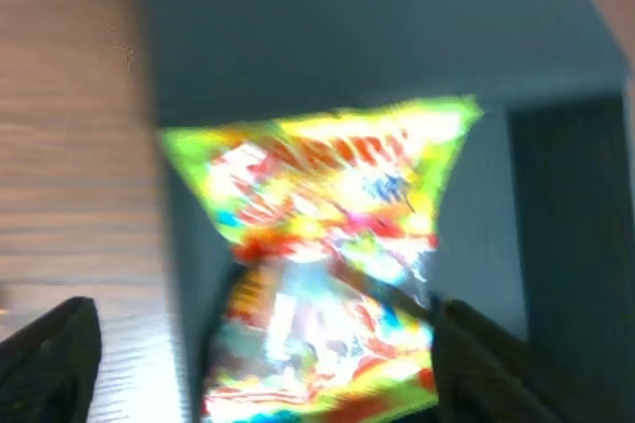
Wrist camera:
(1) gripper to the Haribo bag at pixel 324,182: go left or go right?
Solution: right
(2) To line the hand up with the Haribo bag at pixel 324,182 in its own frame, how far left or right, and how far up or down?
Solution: right by 3.0 cm, down by 4.3 cm
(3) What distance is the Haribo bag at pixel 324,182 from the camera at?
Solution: 23.2 cm
